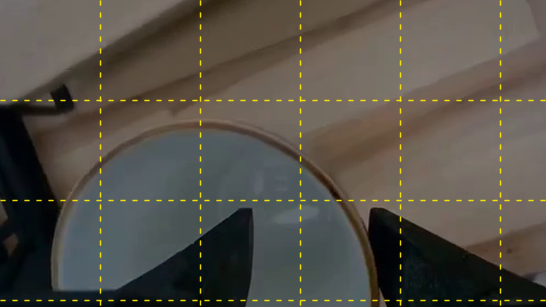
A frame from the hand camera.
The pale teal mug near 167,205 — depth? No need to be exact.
Judging by eye, the pale teal mug near 167,205 is 5 inches from the camera.
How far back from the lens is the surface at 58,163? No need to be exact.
The z-distance from the camera to the surface at 58,163 is 9 inches.
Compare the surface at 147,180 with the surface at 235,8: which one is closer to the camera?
Checking the surface at 147,180 against the surface at 235,8, the one with less depth is the surface at 147,180.
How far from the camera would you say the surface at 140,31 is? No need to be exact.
The surface at 140,31 has a depth from the camera of 7 inches.
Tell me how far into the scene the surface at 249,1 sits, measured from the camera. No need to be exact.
From the lens, the surface at 249,1 is about 8 inches away.
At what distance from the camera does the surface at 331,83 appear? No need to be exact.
Looking through the camera, the surface at 331,83 is about 8 inches away.
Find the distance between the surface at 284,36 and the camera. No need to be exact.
The distance between the lens and the surface at 284,36 is 8 inches.
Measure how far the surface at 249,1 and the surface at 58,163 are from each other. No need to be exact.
The segment joining the surface at 249,1 and the surface at 58,163 has a length of 6 inches.
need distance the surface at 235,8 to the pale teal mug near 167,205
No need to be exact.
A straight line from the surface at 235,8 to the pale teal mug near 167,205 would be 5 inches long.
